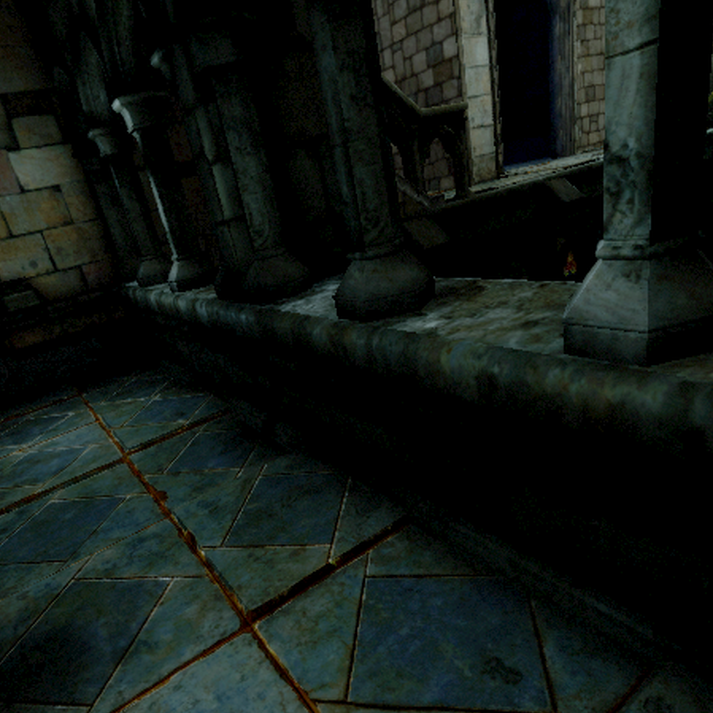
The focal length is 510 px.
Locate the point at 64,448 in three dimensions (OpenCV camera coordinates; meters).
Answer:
(-2.15, 0.68, 3.54)

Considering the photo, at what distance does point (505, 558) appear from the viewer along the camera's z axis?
5.72ft

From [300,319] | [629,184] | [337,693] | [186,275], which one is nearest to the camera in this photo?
[629,184]

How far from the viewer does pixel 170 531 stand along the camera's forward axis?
2331 mm

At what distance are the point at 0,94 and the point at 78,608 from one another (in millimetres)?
4683

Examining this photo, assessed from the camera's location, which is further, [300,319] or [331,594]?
[300,319]

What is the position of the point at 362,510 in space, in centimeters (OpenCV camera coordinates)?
(2, 68, 219)

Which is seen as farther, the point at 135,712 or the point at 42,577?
the point at 42,577

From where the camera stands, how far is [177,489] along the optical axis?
106 inches

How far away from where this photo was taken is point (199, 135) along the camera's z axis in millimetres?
2649

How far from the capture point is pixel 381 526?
2062 millimetres

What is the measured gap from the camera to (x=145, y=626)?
1.77 meters

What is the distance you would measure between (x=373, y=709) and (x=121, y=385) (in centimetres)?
423

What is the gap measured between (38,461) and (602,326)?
12.0 ft

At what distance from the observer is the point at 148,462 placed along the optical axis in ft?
10.1

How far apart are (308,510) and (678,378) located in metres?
1.61

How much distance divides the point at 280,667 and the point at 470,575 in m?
0.73

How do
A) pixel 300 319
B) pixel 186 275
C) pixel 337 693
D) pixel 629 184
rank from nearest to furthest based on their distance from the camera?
pixel 629 184 → pixel 337 693 → pixel 300 319 → pixel 186 275

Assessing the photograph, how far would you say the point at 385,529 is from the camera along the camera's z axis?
2.05 m

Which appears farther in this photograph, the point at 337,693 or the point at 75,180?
the point at 75,180

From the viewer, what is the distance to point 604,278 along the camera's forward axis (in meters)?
1.21

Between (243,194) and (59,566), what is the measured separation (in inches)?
78.9

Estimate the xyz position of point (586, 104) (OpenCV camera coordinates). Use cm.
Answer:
(583, -639, 1413)
